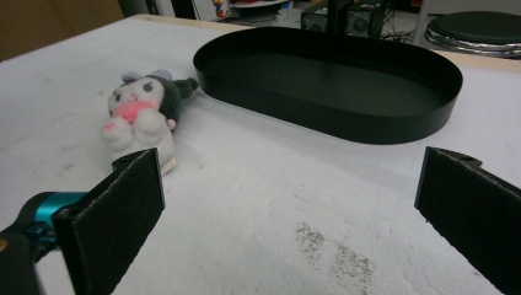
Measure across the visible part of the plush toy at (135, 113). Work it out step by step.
Physical size ≈ 5.9 cm
Endpoints: (109, 106), (175, 125)
Size in pixels = sqrt((175 - 109)^2 + (125 - 106)^2) = 69 px
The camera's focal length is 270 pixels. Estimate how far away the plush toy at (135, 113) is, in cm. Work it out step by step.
Distance from the camera = focal length * physical size / size in pixels = 270 * 5.9 / 69 = 23.1 cm
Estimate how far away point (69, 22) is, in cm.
157.4
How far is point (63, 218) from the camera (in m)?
0.052
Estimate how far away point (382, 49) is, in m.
0.314
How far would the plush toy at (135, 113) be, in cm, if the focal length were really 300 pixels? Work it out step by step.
Distance from the camera = focal length * physical size / size in pixels = 300 * 5.9 / 69 = 25.7 cm
